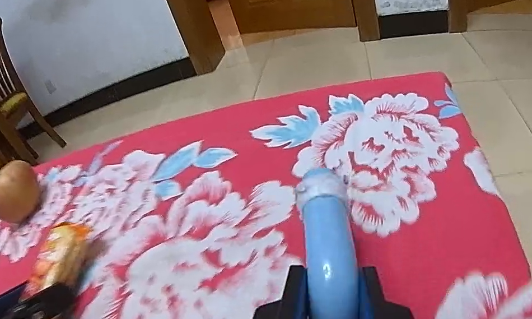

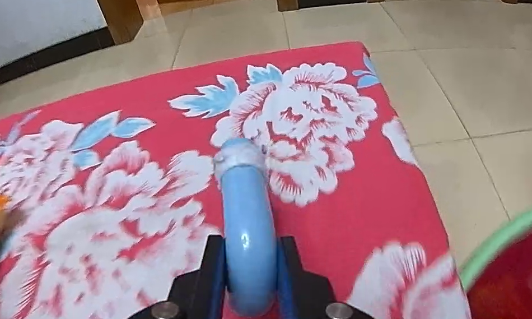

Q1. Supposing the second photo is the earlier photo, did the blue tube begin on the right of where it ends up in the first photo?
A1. no

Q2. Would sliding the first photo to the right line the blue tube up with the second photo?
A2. no

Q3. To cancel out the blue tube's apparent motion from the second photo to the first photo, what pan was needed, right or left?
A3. right

